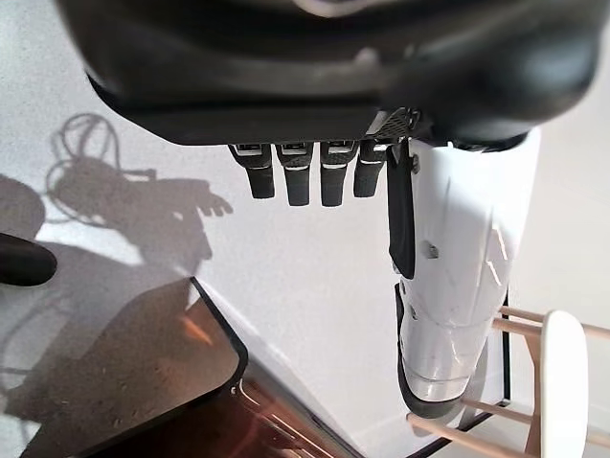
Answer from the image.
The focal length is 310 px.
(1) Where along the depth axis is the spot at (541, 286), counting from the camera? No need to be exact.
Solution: 122 cm
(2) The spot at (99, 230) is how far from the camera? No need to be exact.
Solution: 53 cm
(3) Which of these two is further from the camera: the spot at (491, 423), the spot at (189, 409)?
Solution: the spot at (491, 423)
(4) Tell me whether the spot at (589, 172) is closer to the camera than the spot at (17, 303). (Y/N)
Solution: N
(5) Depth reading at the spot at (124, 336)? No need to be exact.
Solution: 54 cm
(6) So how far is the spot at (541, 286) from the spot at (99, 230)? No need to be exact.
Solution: 148 cm
